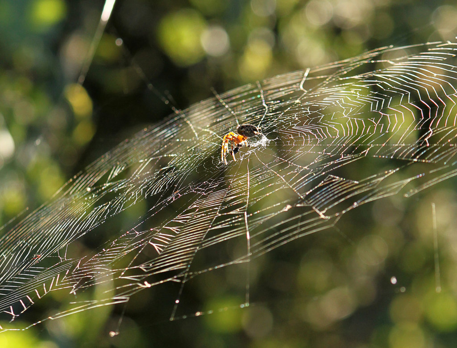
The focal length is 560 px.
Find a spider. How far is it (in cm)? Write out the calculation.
Position in the image: (237, 140)
Opposite edges: (221, 155), (255, 126)
Size in the image = √((255 − 221)² + (155 − 126)²) = 45 px
True size ≈ 1.4 cm
Depth = focal length × true size ÷ size in the image = 560 × 1.4 ÷ 45 = 17.4 cm
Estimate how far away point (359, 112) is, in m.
0.172
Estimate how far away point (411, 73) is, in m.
0.177
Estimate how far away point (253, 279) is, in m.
0.196
